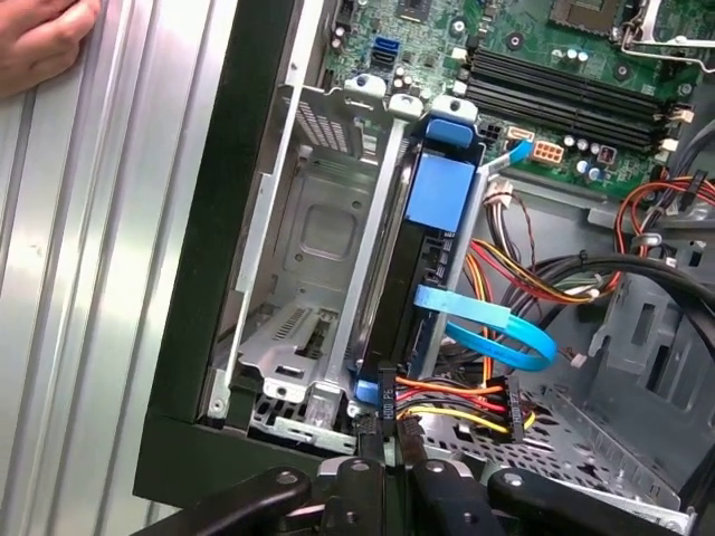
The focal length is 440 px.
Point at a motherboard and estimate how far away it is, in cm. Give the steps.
Location: (550, 78)
Opposite edges: (334, 32), (690, 113)
Size in the image = √((690 - 334)² + (113 - 32)²) = 365 px
Real size ≈ 23.6 cm
Distance = focal length · real size / size in the image = 440 · 23.6 / 365 = 28.4 cm
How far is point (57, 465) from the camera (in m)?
0.355
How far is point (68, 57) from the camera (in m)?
0.314
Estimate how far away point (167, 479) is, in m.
0.168
